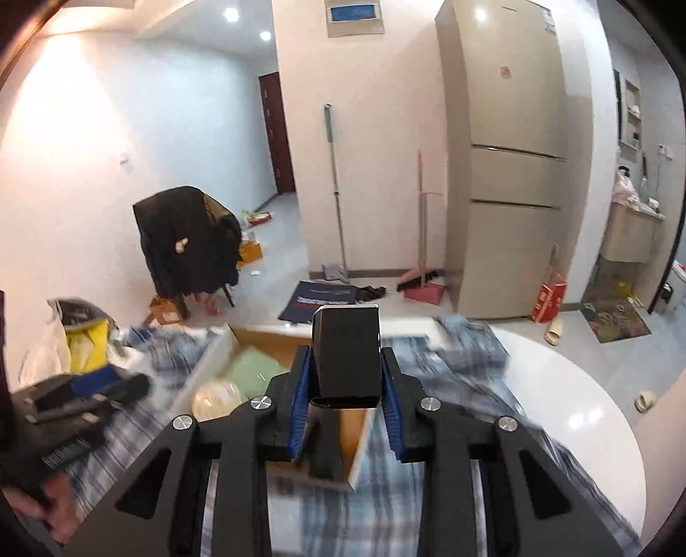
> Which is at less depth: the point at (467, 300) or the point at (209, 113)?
the point at (467, 300)
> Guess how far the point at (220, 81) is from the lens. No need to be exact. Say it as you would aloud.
two hundred twenty-nine centimetres
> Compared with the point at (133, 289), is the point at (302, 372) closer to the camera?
yes
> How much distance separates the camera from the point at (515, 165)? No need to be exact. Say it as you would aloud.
eighty-eight centimetres
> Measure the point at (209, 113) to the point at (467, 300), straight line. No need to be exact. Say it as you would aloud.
three hundred thirteen centimetres
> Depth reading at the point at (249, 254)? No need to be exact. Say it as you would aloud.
two hundred twenty-four centimetres
